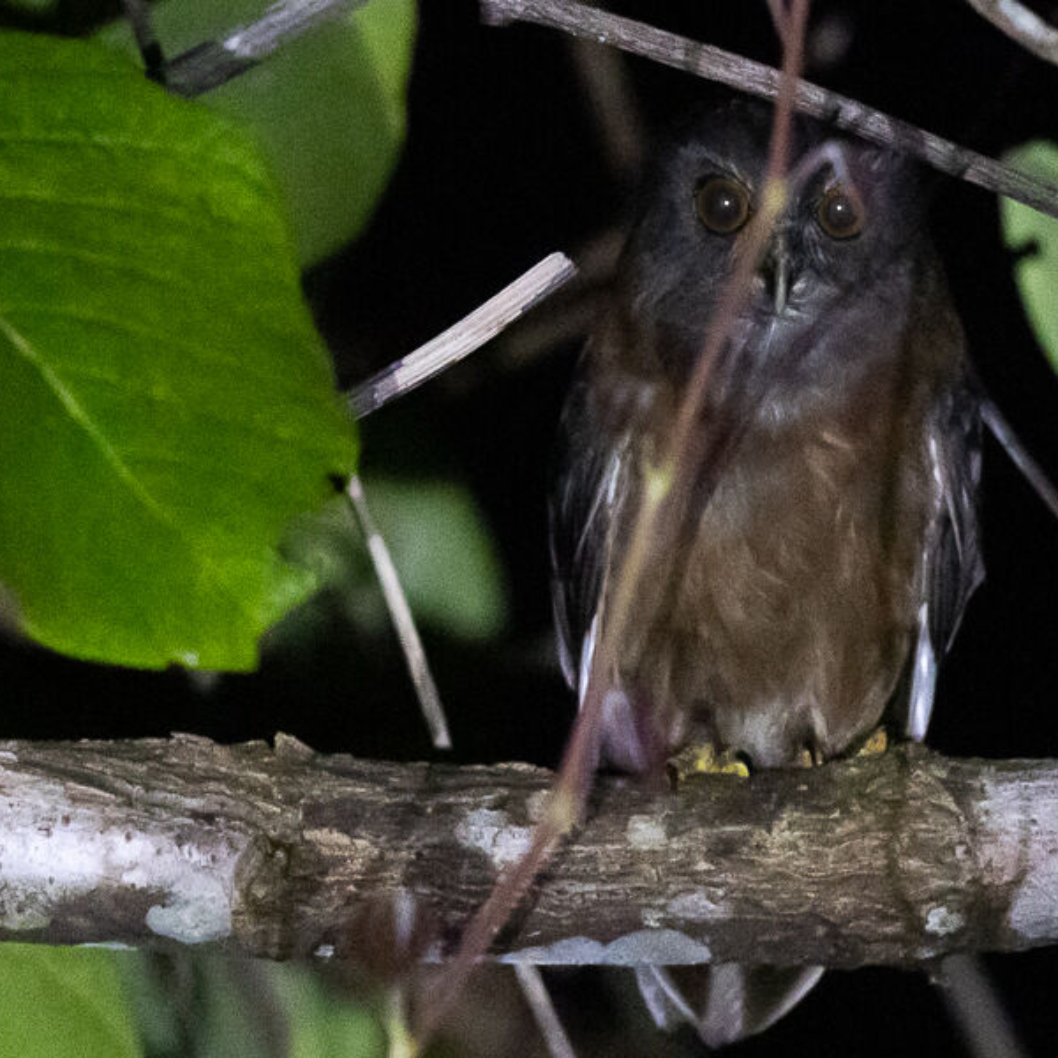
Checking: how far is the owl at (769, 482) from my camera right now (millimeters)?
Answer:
Around 454 mm
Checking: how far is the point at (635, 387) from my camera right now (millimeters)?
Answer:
Around 465 mm
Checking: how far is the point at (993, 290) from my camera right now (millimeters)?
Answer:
Around 508 mm
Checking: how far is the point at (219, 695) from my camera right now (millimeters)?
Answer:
Around 446 mm
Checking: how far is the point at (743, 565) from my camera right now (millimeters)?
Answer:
Around 457 mm
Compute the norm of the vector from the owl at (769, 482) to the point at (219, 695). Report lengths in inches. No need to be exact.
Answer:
Around 5 in
